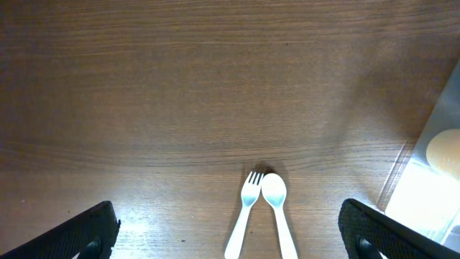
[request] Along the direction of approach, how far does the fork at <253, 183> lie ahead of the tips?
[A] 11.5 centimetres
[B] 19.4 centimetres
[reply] B
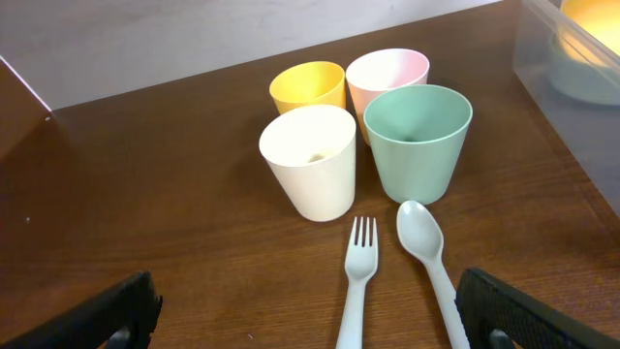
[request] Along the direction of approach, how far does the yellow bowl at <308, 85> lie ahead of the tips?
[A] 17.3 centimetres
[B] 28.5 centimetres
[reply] B
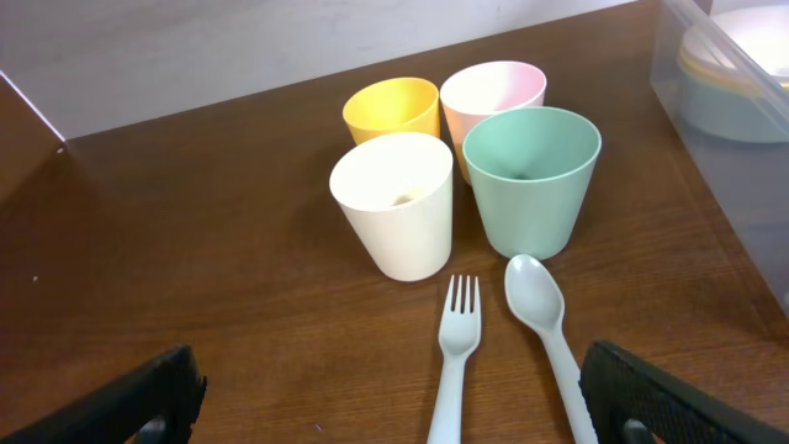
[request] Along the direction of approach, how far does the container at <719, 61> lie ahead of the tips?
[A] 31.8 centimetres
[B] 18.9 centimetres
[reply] B
